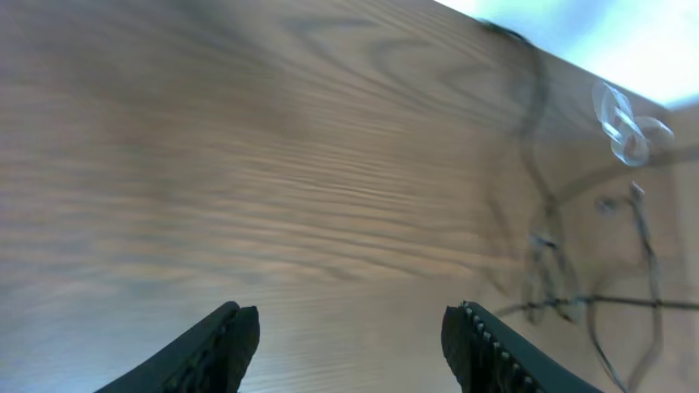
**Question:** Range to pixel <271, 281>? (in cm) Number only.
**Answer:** 30.9

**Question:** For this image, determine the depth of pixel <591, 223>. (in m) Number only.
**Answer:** 0.584

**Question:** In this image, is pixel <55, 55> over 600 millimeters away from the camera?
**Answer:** no

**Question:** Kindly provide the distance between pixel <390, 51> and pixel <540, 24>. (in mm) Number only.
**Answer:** 263

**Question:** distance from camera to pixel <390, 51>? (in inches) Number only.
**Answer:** 16.2

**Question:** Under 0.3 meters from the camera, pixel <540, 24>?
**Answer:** no

